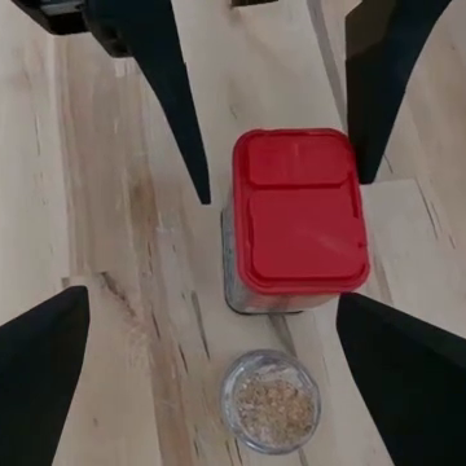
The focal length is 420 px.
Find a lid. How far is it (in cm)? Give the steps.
Pixel: (299, 220)
Edge pixels: (297, 130), (304, 293)
Apparent size = √((304 − 297)² + (293 − 130)²) = 163 px
True size ≈ 6.4 cm
Depth = focal length × true size / apparent size = 420 × 6.4 / 163 = 16.5 cm
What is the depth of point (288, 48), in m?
0.275
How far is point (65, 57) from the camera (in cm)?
27.8
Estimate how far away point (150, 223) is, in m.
0.244
